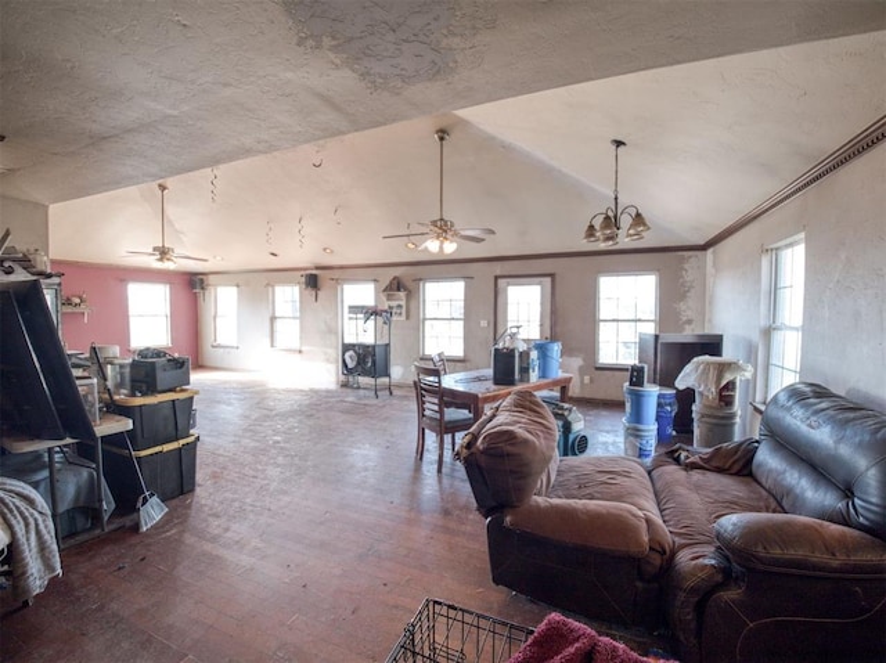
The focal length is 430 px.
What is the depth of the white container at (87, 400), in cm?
261.9
